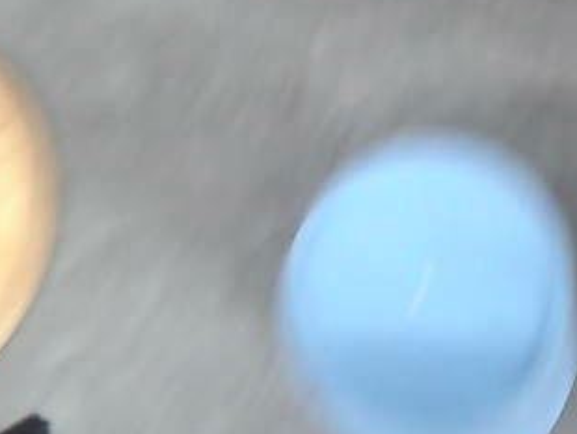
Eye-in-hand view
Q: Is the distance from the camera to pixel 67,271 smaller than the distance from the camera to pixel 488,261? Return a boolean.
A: false
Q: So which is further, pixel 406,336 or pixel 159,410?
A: pixel 159,410
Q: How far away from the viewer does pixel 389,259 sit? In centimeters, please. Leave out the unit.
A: 16.2
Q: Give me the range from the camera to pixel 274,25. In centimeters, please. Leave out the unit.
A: 30.0
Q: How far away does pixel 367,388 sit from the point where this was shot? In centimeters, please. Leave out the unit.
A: 15.8
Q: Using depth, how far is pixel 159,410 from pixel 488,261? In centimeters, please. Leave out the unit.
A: 15.1
